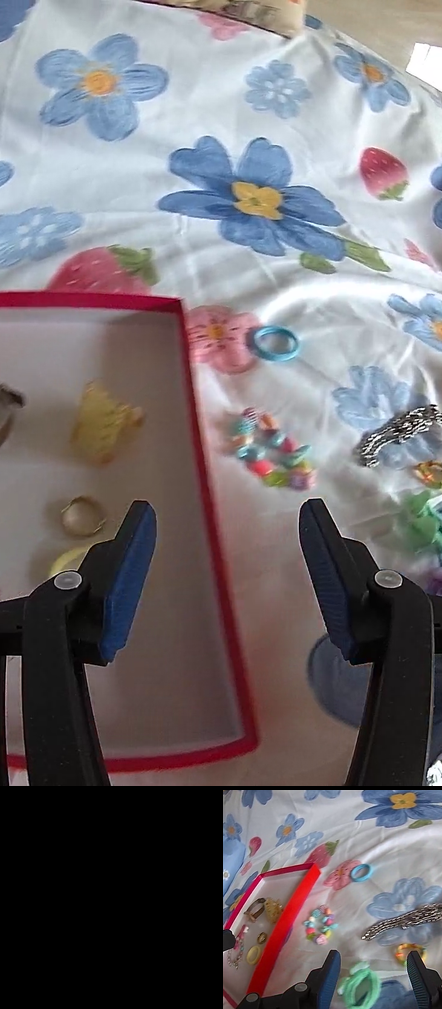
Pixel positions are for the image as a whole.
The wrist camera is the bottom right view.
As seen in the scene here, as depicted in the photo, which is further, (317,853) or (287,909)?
(317,853)

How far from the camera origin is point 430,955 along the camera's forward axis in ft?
0.459

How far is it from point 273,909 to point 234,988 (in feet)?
0.555

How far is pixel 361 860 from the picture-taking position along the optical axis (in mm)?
313

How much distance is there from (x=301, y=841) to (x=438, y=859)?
0.449 metres

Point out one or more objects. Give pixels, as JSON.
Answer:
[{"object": "green hair tie", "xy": [361, 989]}, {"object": "multicoloured ring", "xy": [400, 954]}, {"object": "silver chain", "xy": [413, 919]}, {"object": "blue ring", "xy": [361, 872]}, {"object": "bead bracelet", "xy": [321, 926]}]

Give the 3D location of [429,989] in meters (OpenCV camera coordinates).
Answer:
(0.044, 0.043, 0.064)

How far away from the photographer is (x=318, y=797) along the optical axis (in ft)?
1.737

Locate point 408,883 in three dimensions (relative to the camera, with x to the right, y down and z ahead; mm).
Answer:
(105, -24, 223)

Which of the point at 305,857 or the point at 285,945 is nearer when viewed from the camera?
the point at 285,945

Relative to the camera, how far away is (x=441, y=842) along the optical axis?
243 millimetres

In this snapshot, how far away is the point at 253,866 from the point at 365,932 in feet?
2.093

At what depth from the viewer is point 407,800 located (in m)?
0.399

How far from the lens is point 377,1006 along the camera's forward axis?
127mm

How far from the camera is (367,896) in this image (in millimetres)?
246

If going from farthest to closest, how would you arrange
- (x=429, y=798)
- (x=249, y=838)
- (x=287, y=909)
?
(x=249, y=838) > (x=429, y=798) > (x=287, y=909)

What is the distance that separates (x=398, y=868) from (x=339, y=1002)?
0.679ft

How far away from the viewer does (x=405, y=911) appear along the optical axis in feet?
0.645
